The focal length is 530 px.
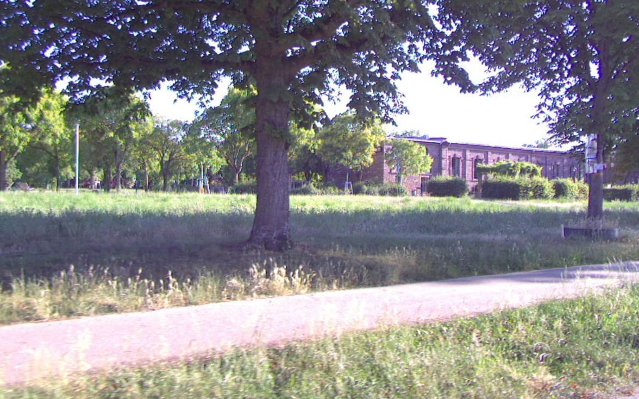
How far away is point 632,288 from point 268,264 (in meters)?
4.45

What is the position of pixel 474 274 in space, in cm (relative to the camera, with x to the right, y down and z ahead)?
(219, 102, 796)

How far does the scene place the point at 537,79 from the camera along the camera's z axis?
649 inches

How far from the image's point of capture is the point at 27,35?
857 centimetres

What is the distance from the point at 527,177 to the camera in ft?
176

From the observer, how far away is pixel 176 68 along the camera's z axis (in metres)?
11.5

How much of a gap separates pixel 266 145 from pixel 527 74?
12.1 metres

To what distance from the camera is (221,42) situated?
24.9ft

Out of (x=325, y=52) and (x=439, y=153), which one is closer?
(x=325, y=52)

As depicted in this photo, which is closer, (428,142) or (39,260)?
(39,260)

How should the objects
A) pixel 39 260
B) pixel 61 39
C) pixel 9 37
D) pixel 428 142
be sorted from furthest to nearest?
1. pixel 428 142
2. pixel 61 39
3. pixel 9 37
4. pixel 39 260

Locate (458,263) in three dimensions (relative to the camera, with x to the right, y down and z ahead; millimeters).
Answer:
(2166, 966, 8767)

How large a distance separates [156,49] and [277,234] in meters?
3.59

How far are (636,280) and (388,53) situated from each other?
4.76 metres

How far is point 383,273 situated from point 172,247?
3.00 meters

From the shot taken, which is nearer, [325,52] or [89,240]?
[89,240]

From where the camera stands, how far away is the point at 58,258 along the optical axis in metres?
6.34

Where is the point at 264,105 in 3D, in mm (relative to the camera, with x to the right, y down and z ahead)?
(-898, -1479, 8614)

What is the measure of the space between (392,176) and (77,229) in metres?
45.4

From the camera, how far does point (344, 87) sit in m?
8.83

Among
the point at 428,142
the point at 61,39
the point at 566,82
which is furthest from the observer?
the point at 428,142

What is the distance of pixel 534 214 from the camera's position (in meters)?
20.7

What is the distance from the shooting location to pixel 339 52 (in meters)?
7.98
